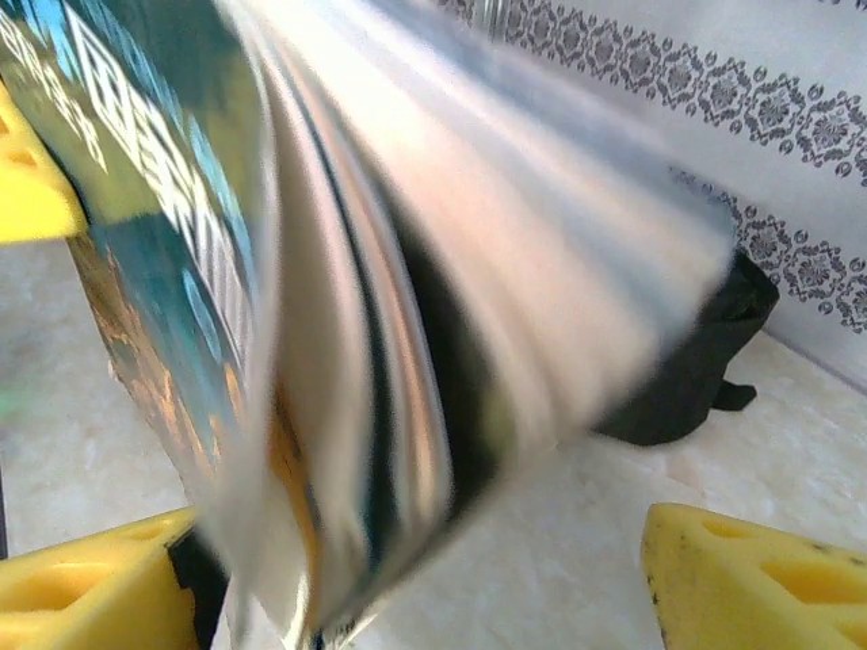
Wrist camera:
How far must the fingertips go to be at the bag seen at (691, 386)? In millimeters, please. A rough figure will do. Just the number.
384
